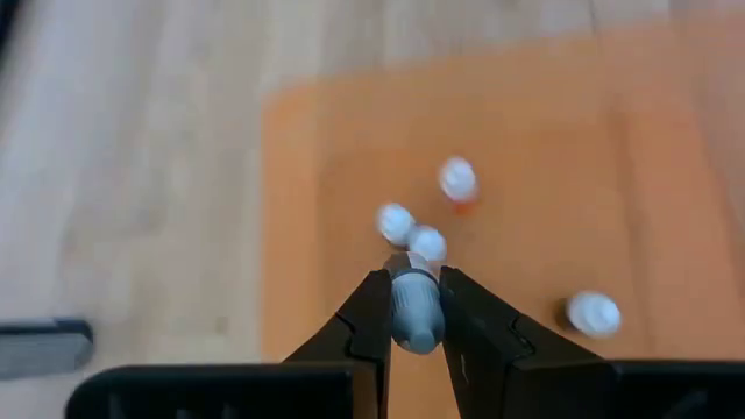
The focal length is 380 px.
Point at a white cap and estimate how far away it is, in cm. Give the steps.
Location: (594, 313)
Endpoints: (594, 292), (594, 336)
Span in the image = 336 - 292 = 44 px
Real span ≈ 2.0 cm
Depth = focal length · real span / span in the image = 380 · 2.0 / 44 = 17.3 cm
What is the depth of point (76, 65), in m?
0.31
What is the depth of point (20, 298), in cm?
26.0
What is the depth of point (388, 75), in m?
0.26
